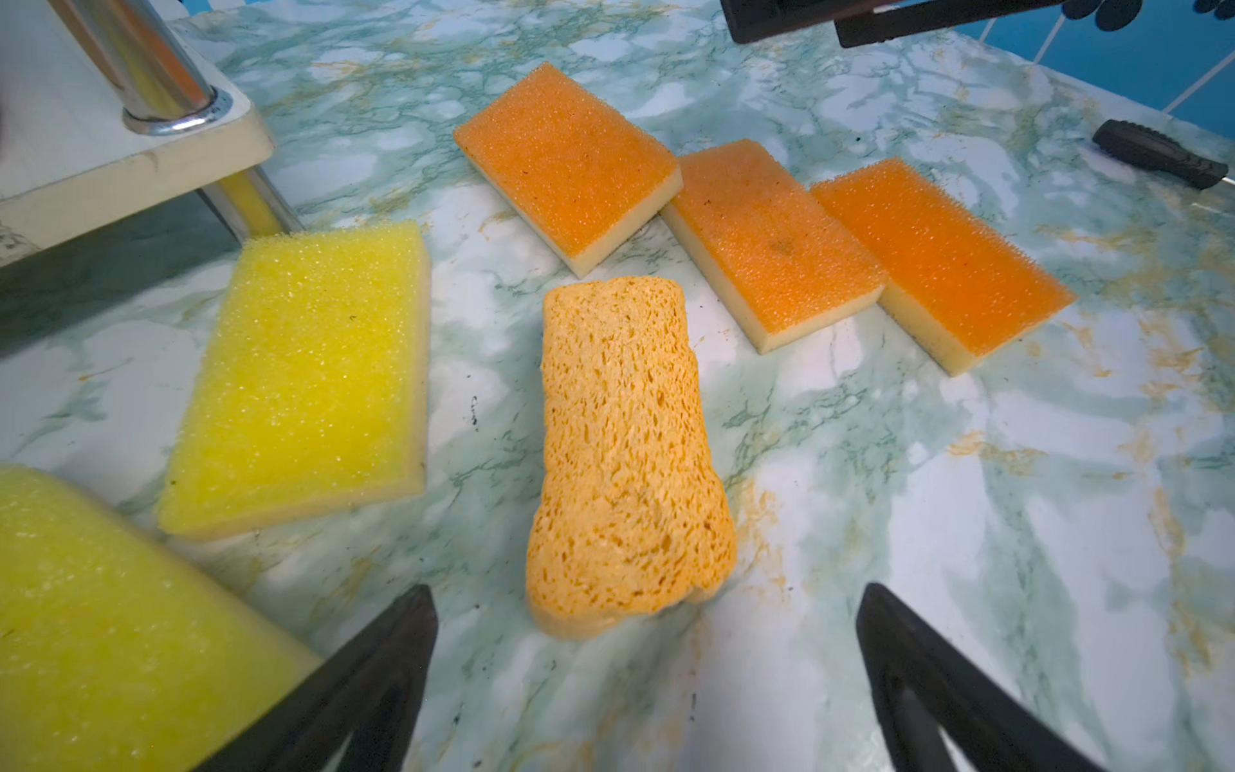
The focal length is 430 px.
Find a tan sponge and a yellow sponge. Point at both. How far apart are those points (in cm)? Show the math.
Tan sponge: at (632, 548), depth ≈ 12.1 cm
Yellow sponge: at (143, 666), depth ≈ 10.5 cm
Gap across the image ≈ 11.9 cm
Depth gap = 12.1 − 10.5 = 1.6 cm
Distance = √(gap across the image² + depth gap²) = √(11.9² + 1.6²) = 12.0 cm
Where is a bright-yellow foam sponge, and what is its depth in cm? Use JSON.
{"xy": [302, 432], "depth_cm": 14.0}
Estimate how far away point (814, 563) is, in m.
0.148
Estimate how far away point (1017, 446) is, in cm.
17.7
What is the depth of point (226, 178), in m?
0.169
